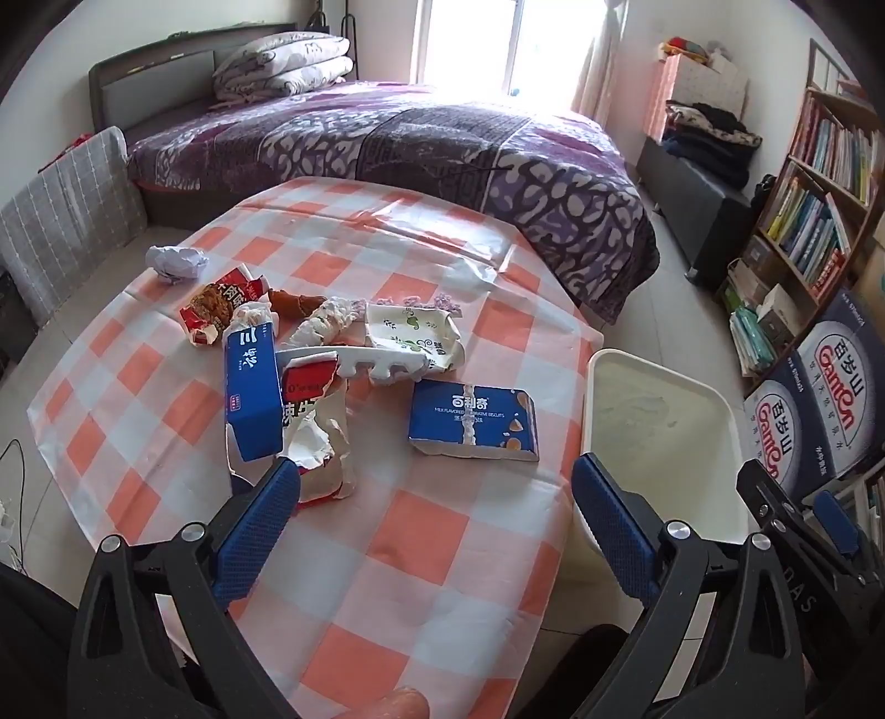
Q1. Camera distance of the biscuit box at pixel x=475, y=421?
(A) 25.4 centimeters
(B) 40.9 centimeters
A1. A

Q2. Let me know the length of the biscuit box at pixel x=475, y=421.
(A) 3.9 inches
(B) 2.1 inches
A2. A

